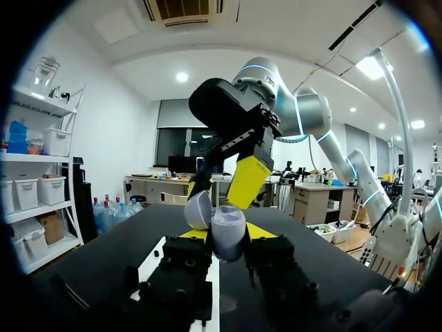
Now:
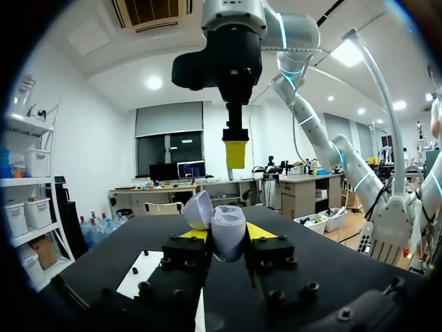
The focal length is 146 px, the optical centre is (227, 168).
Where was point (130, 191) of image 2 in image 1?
[147, 179]
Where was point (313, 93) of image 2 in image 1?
[336, 102]
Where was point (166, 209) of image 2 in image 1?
[182, 200]
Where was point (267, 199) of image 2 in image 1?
[281, 203]
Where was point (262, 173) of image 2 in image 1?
[278, 177]
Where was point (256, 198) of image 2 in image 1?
[270, 201]
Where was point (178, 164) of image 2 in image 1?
[197, 159]
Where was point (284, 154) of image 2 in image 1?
[302, 161]
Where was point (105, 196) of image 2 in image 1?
[121, 181]
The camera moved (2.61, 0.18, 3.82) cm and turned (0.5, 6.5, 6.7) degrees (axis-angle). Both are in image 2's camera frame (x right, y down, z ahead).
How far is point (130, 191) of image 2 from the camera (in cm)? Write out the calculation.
Match in image 1: (147, 179)
Lens distortion: too large to triangulate
Depth by eye: about 201.4 cm
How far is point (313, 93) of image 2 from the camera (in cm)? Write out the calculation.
Match in image 1: (336, 102)
Lens distortion: too large to triangulate
Depth by eye: about 235.6 cm
